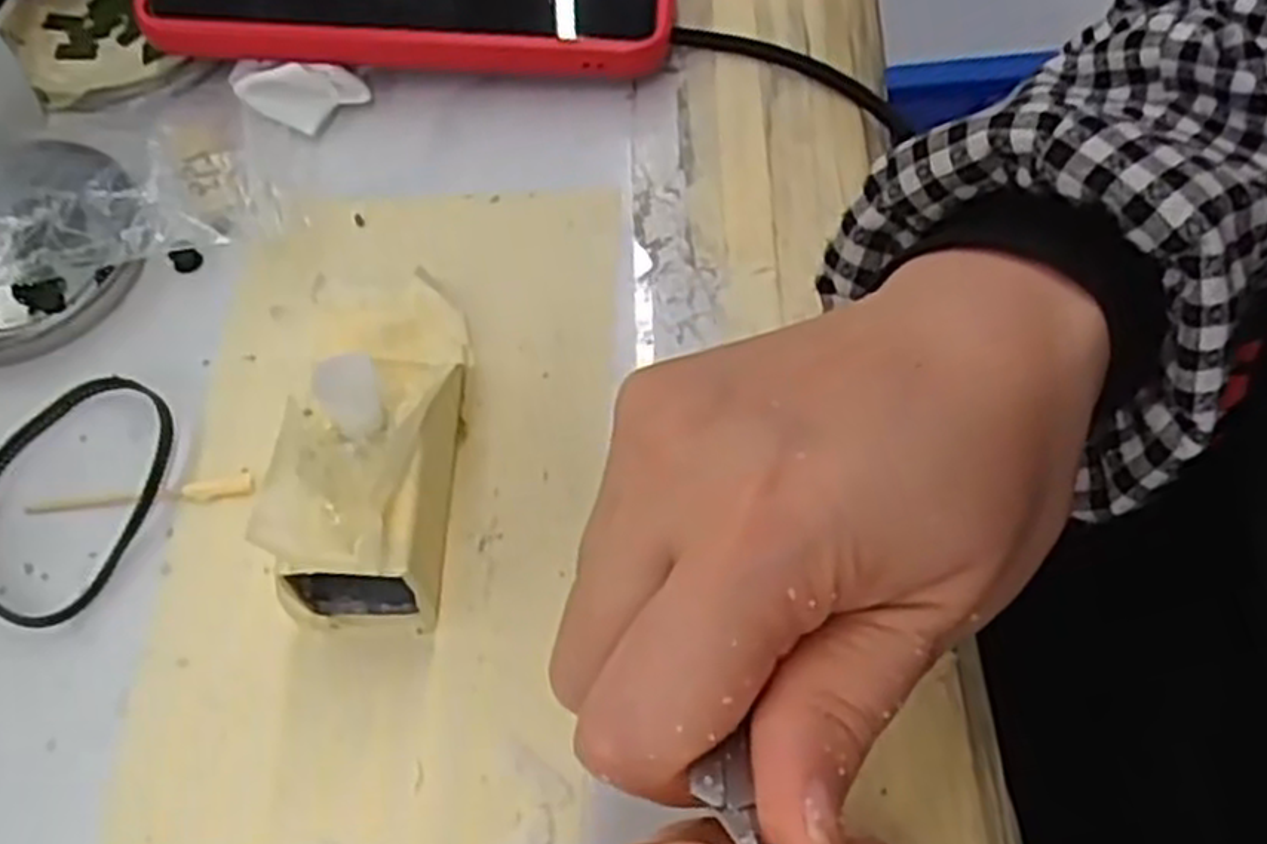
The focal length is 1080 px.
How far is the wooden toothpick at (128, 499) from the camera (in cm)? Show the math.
Opposite edges: (28, 515), (255, 485)
Physical size ≈ 6.0 cm
Apparent size = √((255 - 28)² + (515 - 485)²) = 229 px
Distance from the camera = focal length × physical size / apparent size = 1080 × 6.0 / 229 = 28.3 cm
